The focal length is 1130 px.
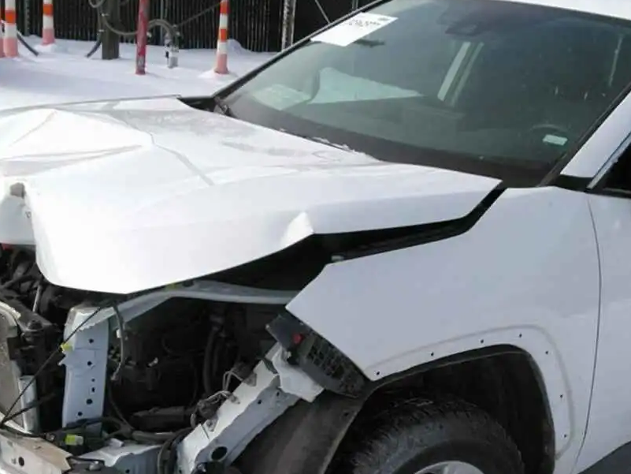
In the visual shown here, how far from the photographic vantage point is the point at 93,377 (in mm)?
2852

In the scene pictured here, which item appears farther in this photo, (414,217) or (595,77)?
(595,77)

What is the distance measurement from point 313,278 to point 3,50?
13377mm

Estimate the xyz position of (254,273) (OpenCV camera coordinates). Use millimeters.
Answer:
(-149, 92, 2841)

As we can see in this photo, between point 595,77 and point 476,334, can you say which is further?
point 595,77

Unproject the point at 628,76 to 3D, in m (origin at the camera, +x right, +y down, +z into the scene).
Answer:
(0.98, -0.50, 3.56)

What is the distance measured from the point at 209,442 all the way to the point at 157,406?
35cm

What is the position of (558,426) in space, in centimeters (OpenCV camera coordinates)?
(72, 55, 326)

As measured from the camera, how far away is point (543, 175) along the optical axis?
3.32m

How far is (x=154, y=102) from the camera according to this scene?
447cm

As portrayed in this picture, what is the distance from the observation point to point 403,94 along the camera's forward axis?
399cm

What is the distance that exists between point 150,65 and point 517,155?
1498 cm

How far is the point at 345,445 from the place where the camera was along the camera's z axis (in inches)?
114

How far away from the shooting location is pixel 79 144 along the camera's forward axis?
347cm

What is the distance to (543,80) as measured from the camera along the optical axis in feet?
12.4

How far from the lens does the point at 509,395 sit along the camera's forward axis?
328 centimetres

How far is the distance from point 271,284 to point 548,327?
819mm

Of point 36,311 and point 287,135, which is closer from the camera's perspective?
point 36,311

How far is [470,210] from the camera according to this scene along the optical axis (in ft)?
9.88

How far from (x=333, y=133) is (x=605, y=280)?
3.55 ft

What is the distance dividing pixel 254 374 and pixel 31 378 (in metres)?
0.59
